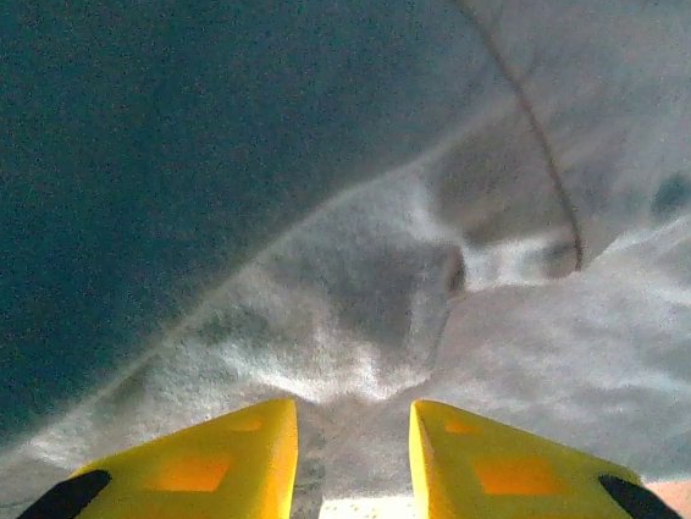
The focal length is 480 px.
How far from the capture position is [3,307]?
75 mm

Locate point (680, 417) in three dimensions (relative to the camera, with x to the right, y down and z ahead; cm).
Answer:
(18.8, 8.8, 26.5)

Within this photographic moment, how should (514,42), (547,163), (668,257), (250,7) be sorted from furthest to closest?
(668,257) > (547,163) > (514,42) > (250,7)

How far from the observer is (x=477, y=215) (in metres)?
0.115

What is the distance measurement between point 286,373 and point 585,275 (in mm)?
99

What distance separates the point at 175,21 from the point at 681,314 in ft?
0.713

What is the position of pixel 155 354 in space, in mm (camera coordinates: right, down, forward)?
(-38, 19, 94)

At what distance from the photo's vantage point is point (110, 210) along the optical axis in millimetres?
75

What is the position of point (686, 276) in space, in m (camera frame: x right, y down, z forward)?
(0.131, 0.007, 0.180)

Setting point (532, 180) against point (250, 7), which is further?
point (532, 180)

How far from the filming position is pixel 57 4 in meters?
0.060

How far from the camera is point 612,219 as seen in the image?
14.0 cm

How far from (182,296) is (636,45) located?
0.378ft

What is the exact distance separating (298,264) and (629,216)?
107mm

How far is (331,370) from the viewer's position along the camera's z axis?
0.121 m

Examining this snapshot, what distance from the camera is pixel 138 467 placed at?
0.066m

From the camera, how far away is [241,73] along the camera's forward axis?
0.242 ft

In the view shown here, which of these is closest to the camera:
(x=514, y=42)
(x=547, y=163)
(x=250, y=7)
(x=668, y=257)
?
(x=250, y=7)

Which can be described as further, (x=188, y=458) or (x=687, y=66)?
(x=687, y=66)

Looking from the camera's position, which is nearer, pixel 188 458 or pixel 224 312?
pixel 188 458

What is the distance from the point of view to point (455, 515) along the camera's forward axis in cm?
5.8

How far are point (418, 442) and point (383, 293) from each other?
0.039 m
